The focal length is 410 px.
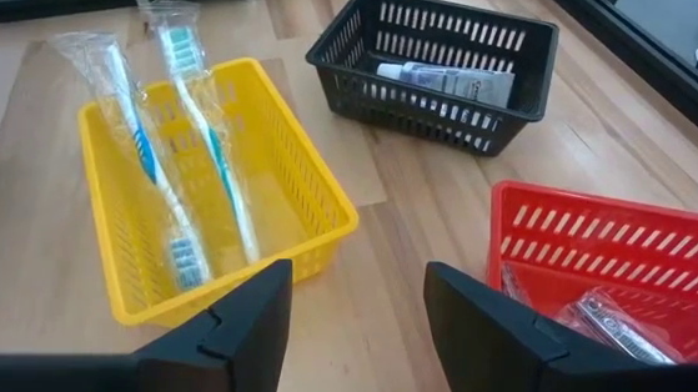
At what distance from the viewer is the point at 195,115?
0.24 m

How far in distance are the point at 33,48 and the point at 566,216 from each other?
1.529ft

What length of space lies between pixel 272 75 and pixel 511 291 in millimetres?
254

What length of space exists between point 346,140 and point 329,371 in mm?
165

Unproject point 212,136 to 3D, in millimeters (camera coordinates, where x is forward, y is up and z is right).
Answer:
(236, 35, -80)

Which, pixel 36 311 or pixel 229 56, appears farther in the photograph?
pixel 229 56

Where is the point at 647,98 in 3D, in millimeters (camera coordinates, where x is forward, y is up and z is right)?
(342, 79, 242)

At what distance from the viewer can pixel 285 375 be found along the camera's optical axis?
0.20 m

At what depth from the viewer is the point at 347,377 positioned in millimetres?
203

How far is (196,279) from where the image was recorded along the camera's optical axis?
21.3 cm

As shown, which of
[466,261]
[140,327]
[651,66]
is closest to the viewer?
[140,327]

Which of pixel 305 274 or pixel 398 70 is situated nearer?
pixel 305 274

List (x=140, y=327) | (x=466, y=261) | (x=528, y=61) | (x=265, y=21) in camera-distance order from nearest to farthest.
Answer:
(x=140, y=327) < (x=466, y=261) < (x=528, y=61) < (x=265, y=21)

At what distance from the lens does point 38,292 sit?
0.734 feet

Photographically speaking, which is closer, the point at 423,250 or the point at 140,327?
the point at 140,327

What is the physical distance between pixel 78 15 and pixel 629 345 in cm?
53.4

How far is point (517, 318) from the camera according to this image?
73 millimetres

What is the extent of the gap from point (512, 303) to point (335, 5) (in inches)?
16.16

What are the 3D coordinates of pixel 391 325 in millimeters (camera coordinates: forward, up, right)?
(220, -70, 23)

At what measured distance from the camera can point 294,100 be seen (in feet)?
1.09

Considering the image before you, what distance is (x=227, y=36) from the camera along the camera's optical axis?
386mm

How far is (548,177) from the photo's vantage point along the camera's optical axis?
28.7 cm

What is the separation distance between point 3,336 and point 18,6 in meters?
0.35
